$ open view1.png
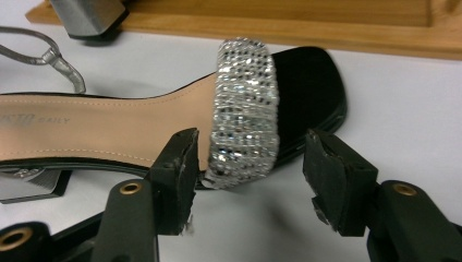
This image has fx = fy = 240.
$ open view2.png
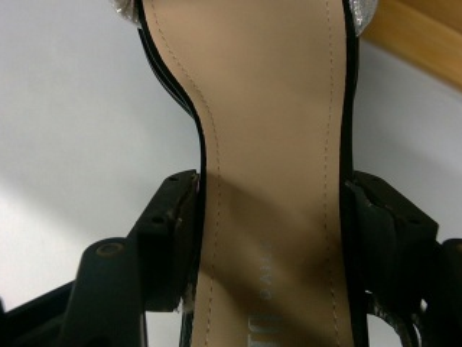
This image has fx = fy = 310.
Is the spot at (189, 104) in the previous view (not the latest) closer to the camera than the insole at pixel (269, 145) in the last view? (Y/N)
N
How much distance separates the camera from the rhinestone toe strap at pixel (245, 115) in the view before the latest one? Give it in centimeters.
10.8
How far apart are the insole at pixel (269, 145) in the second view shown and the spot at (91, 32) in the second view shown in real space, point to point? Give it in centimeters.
14.7
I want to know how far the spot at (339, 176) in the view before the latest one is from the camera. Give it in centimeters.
7.2
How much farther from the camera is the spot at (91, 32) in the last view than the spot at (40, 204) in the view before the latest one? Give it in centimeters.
2.6
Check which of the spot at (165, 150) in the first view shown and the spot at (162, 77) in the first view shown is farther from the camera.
spot at (162, 77) in the first view shown
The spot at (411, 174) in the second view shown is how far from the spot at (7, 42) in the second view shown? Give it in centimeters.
24.4
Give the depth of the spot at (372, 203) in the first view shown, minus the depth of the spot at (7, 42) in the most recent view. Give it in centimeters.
-12.3
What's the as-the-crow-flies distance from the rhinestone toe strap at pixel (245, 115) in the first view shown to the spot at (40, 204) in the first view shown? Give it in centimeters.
15.4
